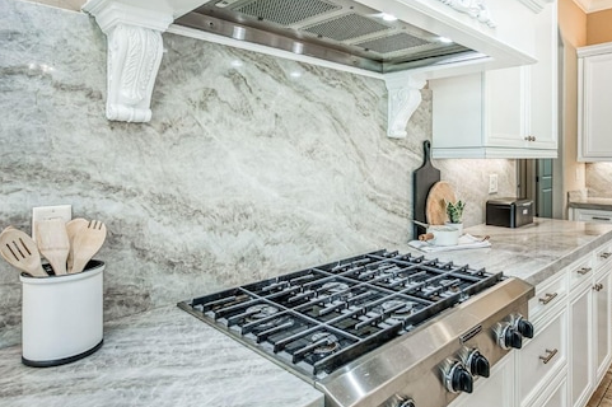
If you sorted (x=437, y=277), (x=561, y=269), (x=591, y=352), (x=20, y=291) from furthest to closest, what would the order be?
(x=591, y=352) > (x=561, y=269) > (x=437, y=277) > (x=20, y=291)

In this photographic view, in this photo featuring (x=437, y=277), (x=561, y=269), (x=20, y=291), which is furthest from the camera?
(x=561, y=269)

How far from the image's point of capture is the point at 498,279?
4.64ft

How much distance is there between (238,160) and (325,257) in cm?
53

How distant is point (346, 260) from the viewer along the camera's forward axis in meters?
1.68

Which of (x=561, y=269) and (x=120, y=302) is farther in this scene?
(x=561, y=269)

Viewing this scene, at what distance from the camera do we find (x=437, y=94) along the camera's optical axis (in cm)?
215

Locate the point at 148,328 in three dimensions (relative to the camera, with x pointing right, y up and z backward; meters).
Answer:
(-0.38, -0.30, -1.12)

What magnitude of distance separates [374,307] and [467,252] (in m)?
0.85

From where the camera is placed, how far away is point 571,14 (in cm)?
370

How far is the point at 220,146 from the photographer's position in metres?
1.35

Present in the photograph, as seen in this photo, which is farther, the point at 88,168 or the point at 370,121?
the point at 370,121

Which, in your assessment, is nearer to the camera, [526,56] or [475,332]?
[475,332]

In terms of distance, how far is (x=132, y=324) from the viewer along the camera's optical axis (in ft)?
3.75

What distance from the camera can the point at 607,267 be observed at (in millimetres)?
2255

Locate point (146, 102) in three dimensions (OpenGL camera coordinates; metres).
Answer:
(-0.41, 0.27, -1.15)

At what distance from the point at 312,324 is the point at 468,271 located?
710 millimetres

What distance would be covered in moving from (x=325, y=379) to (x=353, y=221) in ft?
3.28

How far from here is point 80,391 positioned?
2.74 feet

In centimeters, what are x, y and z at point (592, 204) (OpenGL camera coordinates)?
(254, -1, -361)

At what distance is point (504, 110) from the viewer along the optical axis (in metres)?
2.08

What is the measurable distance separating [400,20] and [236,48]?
517 mm

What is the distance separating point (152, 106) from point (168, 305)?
21.9 inches
